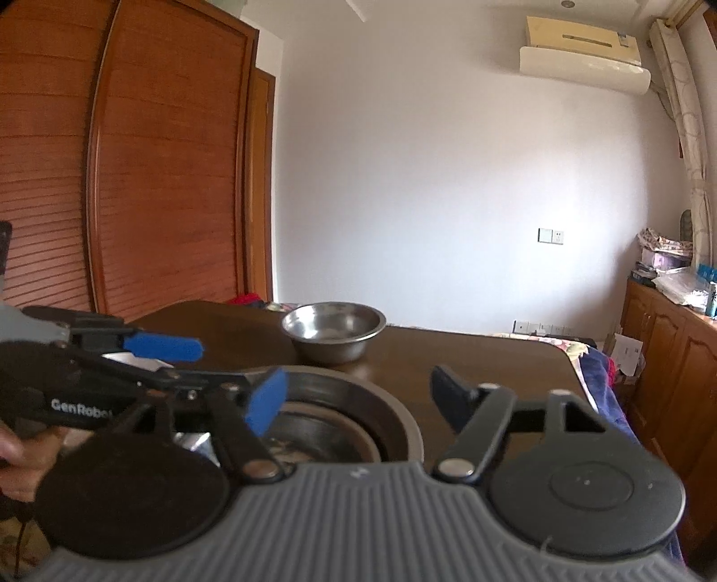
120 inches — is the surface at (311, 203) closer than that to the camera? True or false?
True.
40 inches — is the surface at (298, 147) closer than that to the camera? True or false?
False.
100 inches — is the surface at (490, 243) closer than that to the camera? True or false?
True.
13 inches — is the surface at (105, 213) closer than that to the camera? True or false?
False.
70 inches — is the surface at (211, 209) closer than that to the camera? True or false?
True.
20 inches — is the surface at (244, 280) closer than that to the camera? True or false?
False.
